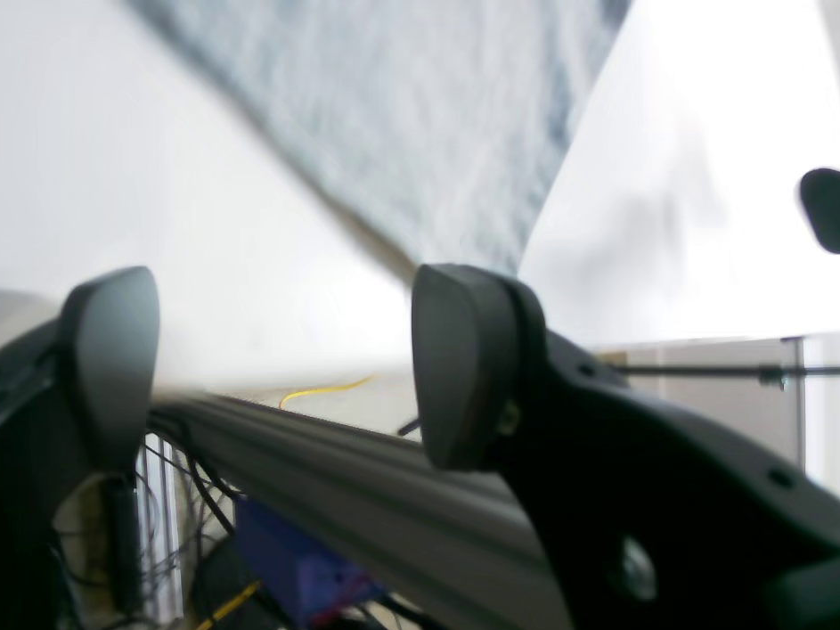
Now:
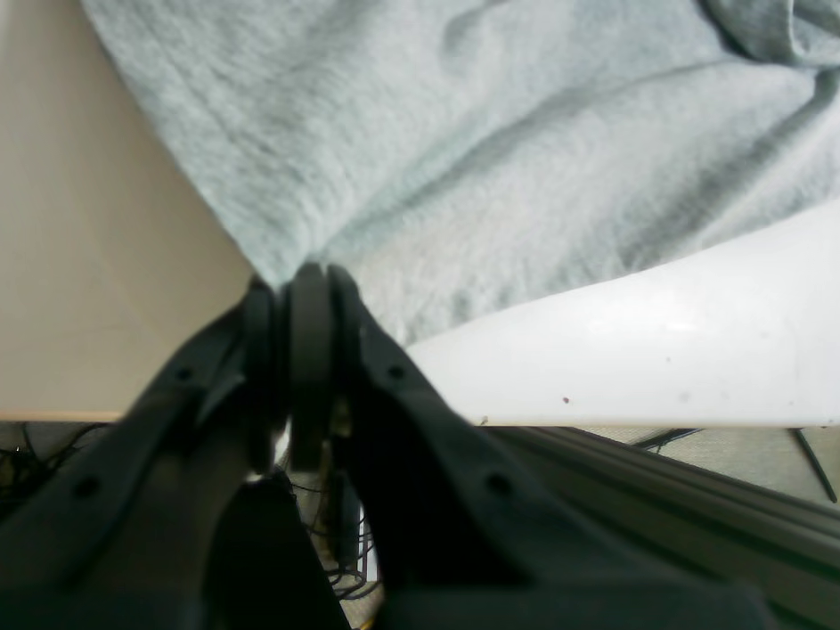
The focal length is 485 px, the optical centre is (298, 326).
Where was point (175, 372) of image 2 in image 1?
on the gripper
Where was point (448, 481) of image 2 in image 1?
on the gripper
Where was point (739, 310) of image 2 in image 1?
[331, 237]
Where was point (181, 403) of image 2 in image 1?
on the gripper
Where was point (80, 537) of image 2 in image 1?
on the gripper
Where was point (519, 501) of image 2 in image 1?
on the gripper
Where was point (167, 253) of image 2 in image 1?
out of view
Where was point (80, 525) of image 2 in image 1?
on the gripper
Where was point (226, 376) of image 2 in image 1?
on the gripper
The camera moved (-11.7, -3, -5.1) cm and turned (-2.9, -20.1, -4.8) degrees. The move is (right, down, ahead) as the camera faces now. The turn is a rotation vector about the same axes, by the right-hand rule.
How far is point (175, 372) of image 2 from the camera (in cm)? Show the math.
Same point in image 1: it moves with the camera, so can't triangulate
Estimated depth ≈ 8.7 cm
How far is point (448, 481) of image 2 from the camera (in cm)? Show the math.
Same point in image 1: it moves with the camera, so can't triangulate
Estimated depth ≈ 6.3 cm
